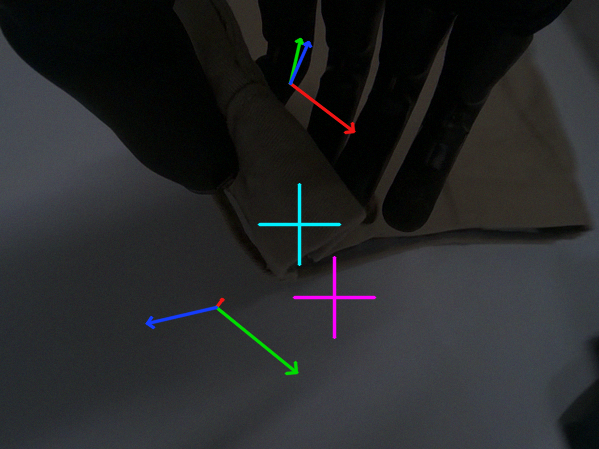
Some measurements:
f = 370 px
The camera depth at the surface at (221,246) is 18.6 cm.
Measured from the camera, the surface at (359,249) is 22.3 cm away.
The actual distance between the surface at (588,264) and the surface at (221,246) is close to 35.9 cm.
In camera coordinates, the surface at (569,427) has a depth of 25.7 cm.
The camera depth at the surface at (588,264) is 35.0 cm.
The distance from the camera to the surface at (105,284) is 16.2 cm.
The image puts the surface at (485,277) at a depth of 27.1 cm.
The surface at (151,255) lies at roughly 17.2 cm from the camera.
